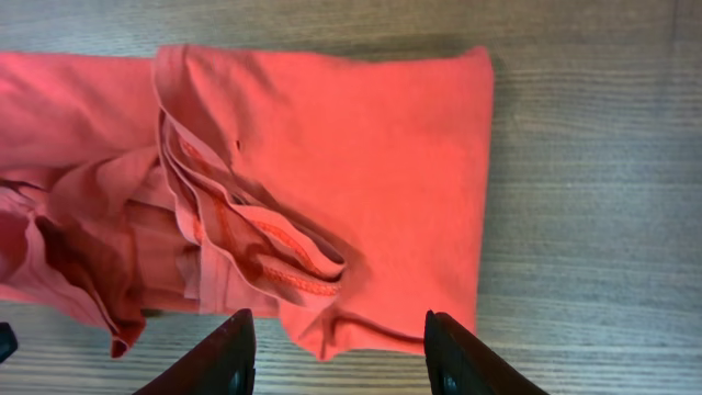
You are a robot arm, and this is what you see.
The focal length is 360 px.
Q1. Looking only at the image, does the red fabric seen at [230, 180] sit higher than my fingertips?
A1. yes

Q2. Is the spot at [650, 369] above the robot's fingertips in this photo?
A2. no

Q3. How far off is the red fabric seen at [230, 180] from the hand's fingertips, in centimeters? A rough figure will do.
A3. 11 centimeters

